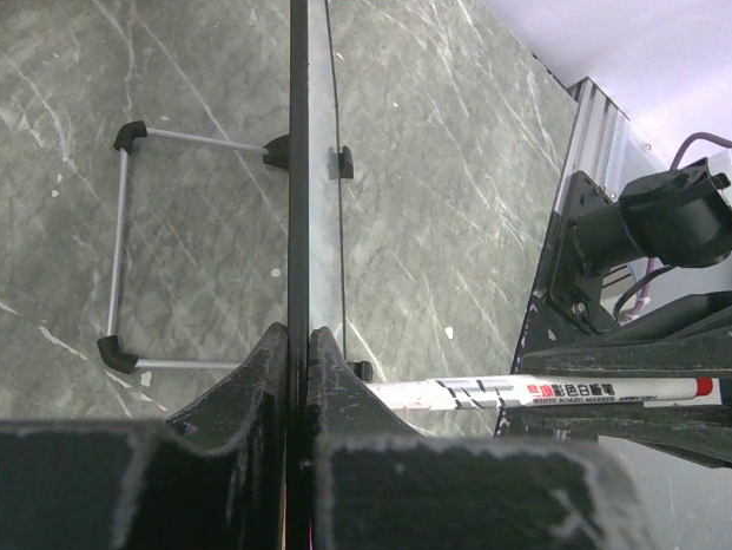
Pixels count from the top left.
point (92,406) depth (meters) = 0.262
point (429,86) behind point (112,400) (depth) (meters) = 0.251
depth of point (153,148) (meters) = 0.329
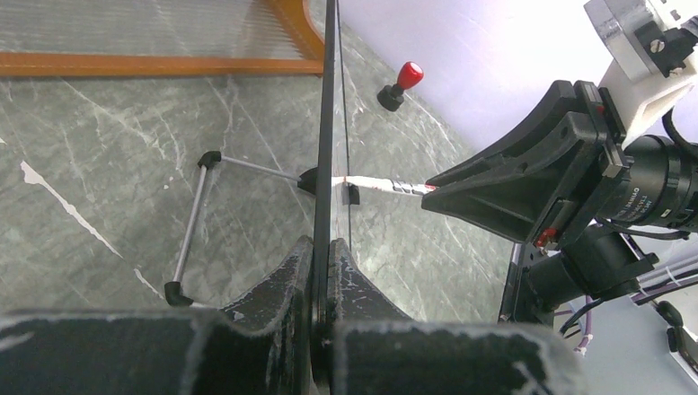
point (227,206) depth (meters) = 0.355
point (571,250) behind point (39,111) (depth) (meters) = 0.191
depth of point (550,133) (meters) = 0.239
